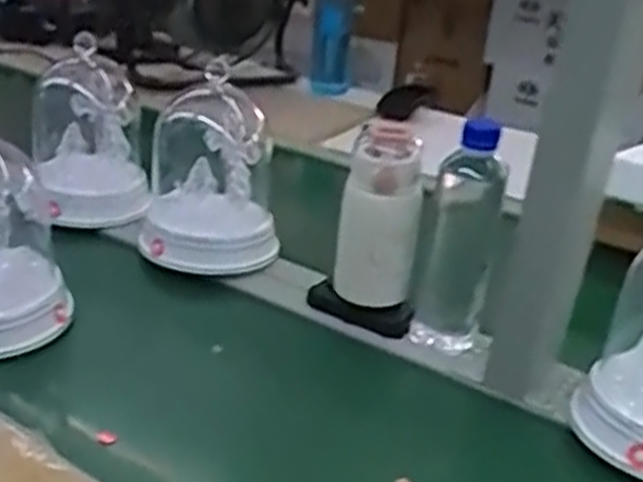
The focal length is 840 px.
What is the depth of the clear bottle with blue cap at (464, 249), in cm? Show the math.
Edges: (484, 117), (441, 350)
True size ≈ 21.2 cm
Size in the image = √((484 − 441)² + (350 − 117)²) = 237 px
Distance from the camera = focal length × true size ÷ size in the image = 840 × 21.2 ÷ 237 = 75.1 cm
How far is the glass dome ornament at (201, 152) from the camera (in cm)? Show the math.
Edges: (213, 58), (213, 276)
True size ≈ 23.2 cm
Size in the image = 276 − 58 = 218 px
Distance from the camera = focal length × true size ÷ size in the image = 840 × 23.2 ÷ 218 = 89.4 cm
